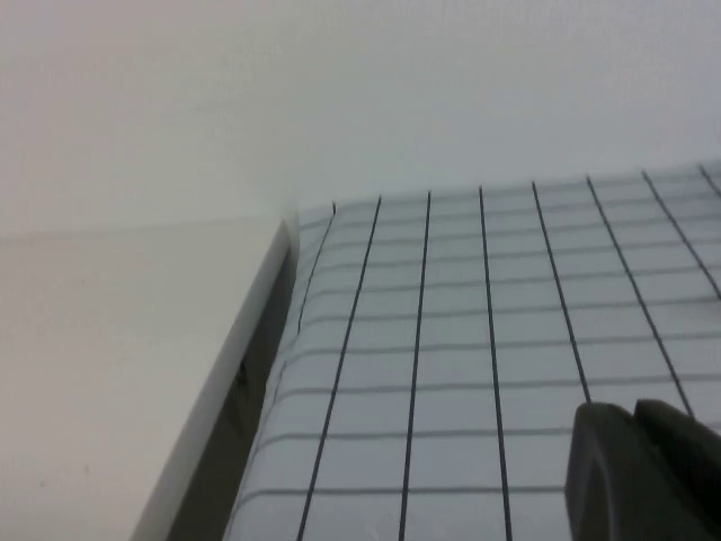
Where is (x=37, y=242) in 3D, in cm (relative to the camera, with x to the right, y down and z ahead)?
(-34.1, -3.3, 72.2)

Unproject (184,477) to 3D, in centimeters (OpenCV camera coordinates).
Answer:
(-10.8, 12.2, 41.3)

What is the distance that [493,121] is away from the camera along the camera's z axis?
1.987 ft

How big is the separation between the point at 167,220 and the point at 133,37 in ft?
0.58

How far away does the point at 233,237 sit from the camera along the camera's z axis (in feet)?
2.21

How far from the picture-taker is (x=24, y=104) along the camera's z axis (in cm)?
64.8

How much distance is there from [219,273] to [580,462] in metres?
0.52

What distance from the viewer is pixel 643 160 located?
0.61m

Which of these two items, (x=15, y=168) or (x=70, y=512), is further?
(x=15, y=168)

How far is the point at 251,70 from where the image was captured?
0.61 metres

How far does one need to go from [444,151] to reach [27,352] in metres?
0.38

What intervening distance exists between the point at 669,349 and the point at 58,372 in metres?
0.41

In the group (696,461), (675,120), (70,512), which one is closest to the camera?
(696,461)

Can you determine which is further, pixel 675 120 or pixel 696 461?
pixel 675 120

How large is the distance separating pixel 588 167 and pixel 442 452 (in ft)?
1.17

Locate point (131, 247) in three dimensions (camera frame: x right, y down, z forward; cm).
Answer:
(-23.0, -2.7, 67.8)

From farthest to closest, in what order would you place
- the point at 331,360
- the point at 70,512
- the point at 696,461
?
1. the point at 331,360
2. the point at 70,512
3. the point at 696,461

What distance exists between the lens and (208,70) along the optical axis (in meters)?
0.61

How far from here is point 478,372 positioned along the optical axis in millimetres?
421

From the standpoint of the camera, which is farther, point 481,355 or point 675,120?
point 675,120

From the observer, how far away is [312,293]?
0.54 meters

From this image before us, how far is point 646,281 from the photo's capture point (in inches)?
19.18

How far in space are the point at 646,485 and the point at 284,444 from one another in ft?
1.07
